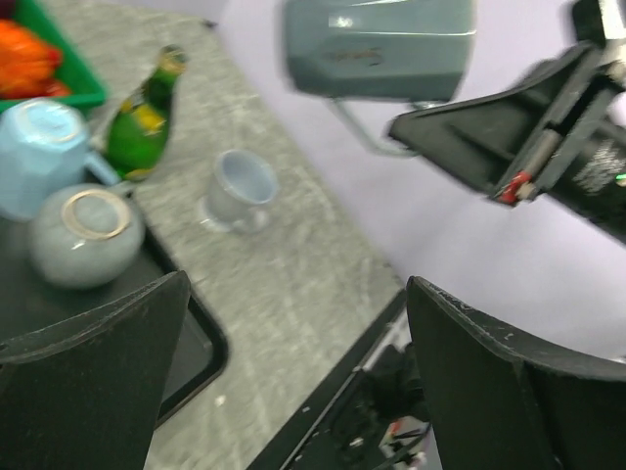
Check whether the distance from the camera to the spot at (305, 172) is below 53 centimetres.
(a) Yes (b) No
b
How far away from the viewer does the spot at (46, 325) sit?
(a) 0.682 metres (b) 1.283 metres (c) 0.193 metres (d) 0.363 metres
d
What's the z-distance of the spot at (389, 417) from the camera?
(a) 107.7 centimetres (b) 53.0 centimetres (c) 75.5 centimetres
b
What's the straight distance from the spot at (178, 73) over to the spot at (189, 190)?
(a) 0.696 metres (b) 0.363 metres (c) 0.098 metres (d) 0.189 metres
d
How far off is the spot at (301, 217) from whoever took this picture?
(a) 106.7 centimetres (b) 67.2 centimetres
b
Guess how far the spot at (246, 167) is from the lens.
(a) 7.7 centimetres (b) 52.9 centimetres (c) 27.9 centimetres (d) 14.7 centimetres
b
